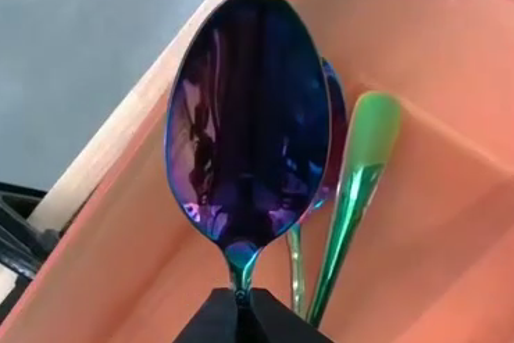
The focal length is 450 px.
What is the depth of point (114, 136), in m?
0.184
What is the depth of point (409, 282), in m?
0.154
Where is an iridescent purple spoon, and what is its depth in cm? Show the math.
Position in the image: (252, 118)
Opposite edges: (166, 132), (324, 164)
Span in pixels = √((324 − 166)² + (164 − 132)²) = 161 px
Actual span ≈ 3.5 cm
Depth = focal length × actual span ÷ span in pixels = 450 × 3.5 ÷ 161 = 9.8 cm
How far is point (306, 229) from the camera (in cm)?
16.2
